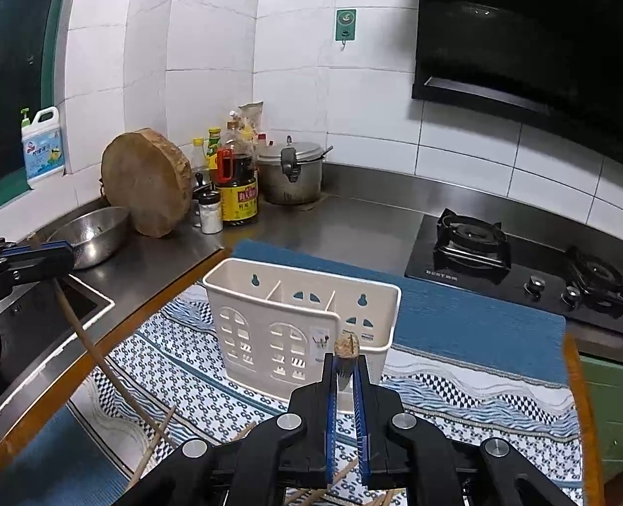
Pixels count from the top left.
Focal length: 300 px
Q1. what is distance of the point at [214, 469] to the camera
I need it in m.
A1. 0.061 meters or so.

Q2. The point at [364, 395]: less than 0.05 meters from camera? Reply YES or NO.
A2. NO.

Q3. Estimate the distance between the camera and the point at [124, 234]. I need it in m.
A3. Approximately 0.722 meters.

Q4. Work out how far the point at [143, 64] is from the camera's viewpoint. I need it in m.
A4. 0.717 meters or so.

